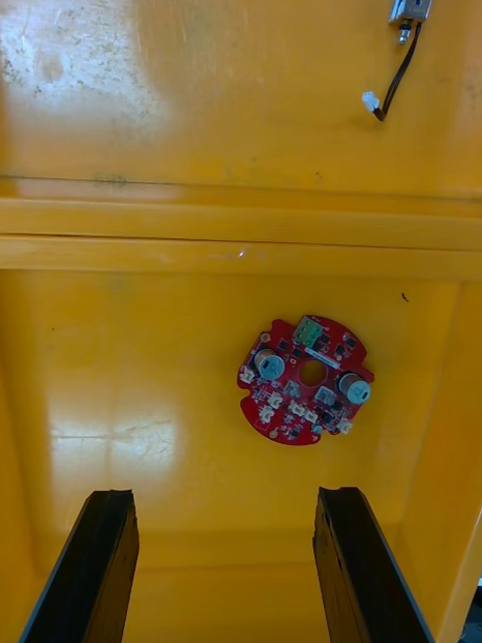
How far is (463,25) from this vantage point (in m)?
0.214

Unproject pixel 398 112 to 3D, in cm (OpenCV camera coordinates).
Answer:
(8.9, -11.8, 22.8)

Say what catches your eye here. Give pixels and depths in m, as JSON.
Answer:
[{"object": "spare circuit board", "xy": [305, 379], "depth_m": 0.280}]

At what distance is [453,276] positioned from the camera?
0.197 metres

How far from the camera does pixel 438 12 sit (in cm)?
21.1

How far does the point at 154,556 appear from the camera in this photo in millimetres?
334

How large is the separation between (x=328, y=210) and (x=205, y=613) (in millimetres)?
313

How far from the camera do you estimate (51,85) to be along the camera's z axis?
20.5cm

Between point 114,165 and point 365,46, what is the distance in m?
0.151

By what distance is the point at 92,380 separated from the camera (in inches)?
10.60

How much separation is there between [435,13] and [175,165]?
159 mm

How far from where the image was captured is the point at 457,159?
0.241 metres

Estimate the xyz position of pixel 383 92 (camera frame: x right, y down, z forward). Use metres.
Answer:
(0.079, -0.127, 0.223)

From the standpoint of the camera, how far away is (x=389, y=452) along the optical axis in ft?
1.044

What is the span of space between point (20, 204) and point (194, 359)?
5.63 inches

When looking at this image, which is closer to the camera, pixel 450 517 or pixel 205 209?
pixel 205 209

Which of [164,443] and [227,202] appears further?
[164,443]

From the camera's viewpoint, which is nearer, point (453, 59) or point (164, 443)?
point (453, 59)
